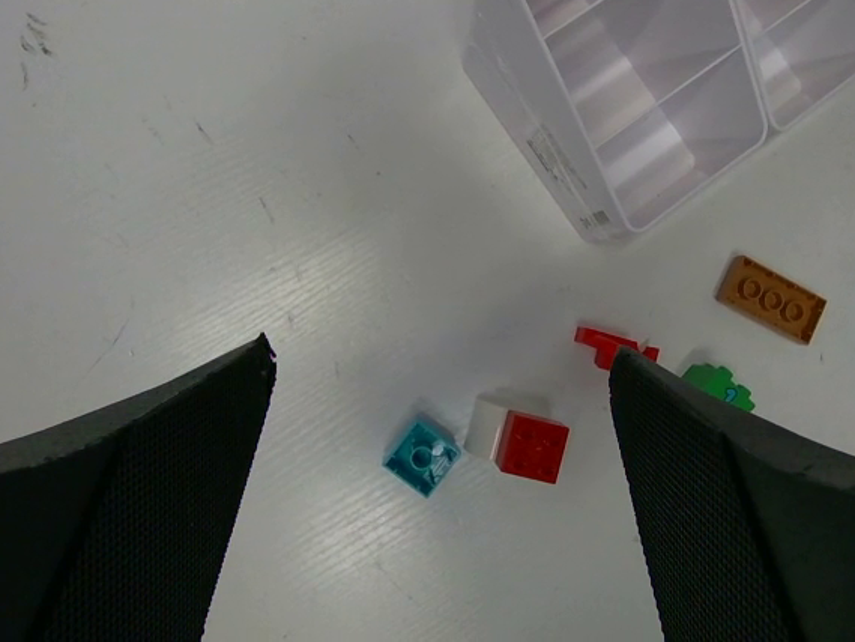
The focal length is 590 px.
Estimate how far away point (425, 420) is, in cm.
34.9
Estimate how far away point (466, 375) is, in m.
0.353
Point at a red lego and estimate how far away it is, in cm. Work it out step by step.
Location: (531, 450)
Edge pixels: (501, 439), (562, 455)
Apparent span = sqrt((562 - 501)^2 + (455 - 439)^2) = 63 px
Real span ≈ 3.5 cm
Distance from the camera = focal length * real span / apparent span = 590 * 3.5 / 63 = 32.8 cm
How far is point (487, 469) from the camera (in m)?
0.353
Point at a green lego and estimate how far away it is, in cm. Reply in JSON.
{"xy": [708, 372], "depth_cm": 35.1}
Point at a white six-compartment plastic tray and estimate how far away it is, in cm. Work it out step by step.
Location: (640, 48)
Edge pixels: (474, 80), (846, 80)
Apparent span = 846 - 474 = 372 px
Real span ≈ 21.0 cm
Distance from the camera = focal length * real span / apparent span = 590 * 21.0 / 372 = 33.3 cm
